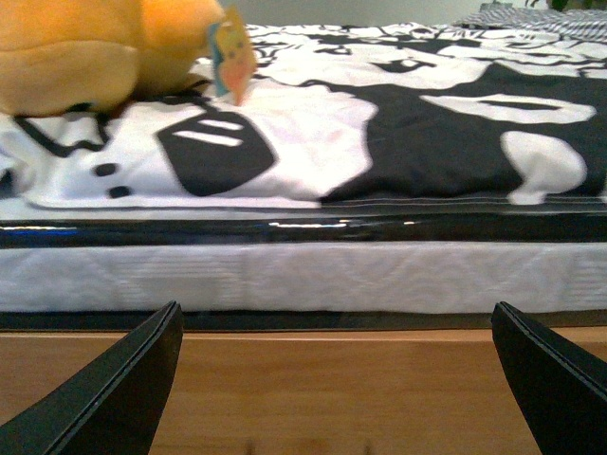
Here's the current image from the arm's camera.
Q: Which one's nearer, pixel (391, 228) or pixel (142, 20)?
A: Pixel (391, 228)
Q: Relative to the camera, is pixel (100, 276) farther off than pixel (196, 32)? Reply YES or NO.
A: NO
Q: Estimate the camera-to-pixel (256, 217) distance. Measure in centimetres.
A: Approximately 22.8 centimeters
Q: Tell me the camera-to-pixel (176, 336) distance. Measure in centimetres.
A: Approximately 9.7 centimeters
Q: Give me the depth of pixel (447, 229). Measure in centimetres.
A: Approximately 23.4 centimeters
